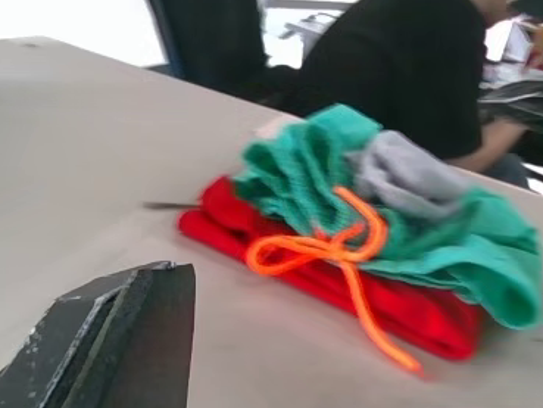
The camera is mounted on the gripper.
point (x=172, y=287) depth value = 89 mm.
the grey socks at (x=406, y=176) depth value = 387 mm.
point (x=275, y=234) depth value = 363 mm.
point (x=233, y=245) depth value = 361 mm.
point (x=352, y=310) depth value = 328 mm.
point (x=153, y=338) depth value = 78 mm.
